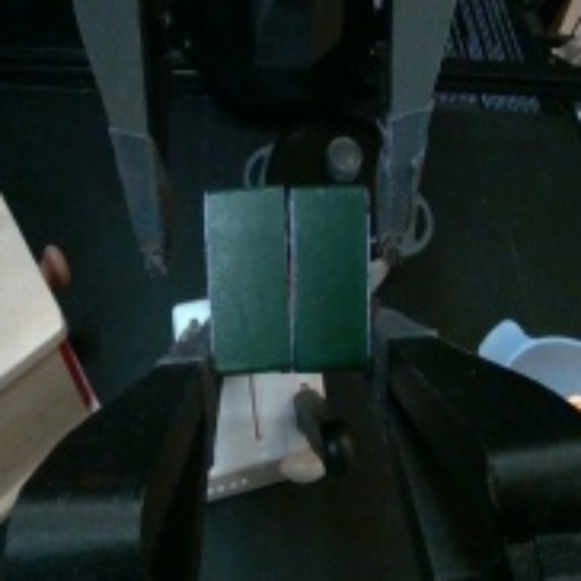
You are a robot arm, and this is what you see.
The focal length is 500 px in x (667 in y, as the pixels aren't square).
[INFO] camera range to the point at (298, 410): 22 cm.
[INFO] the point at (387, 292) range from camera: 39 cm.
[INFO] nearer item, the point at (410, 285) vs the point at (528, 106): The point at (410, 285).
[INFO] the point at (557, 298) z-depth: 40 cm.
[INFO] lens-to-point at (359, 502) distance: 32 cm.
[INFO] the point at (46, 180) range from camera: 41 cm.
